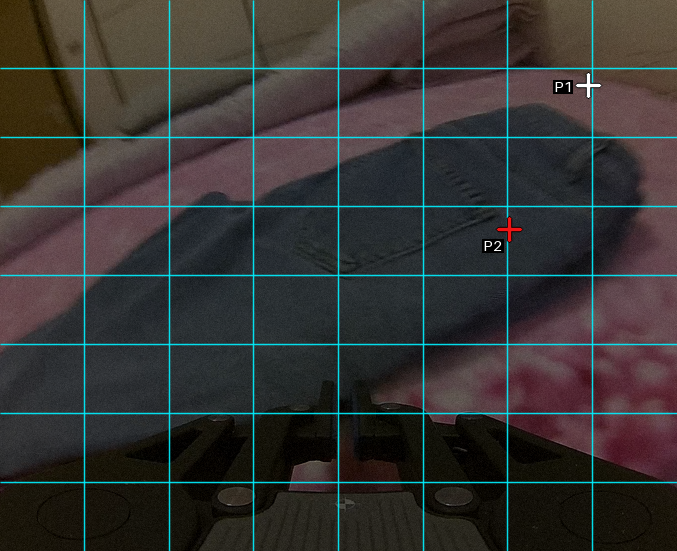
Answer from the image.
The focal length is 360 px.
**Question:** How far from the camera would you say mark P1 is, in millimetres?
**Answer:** 591

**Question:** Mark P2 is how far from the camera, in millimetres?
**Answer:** 194

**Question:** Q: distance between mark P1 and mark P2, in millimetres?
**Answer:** 722

